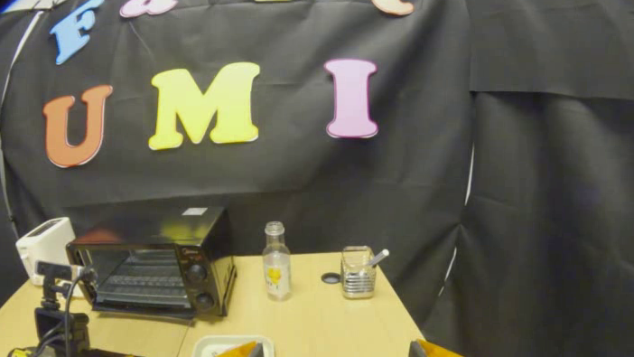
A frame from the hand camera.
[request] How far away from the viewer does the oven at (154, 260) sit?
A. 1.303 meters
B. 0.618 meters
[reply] B
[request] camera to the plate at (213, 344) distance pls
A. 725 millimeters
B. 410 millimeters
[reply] B
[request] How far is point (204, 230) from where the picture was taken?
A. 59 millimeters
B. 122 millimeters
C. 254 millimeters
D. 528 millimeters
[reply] D
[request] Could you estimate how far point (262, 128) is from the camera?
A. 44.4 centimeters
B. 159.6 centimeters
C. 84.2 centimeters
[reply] C
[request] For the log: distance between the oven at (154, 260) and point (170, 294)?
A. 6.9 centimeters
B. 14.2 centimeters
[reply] B
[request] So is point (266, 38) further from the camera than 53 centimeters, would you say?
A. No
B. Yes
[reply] B
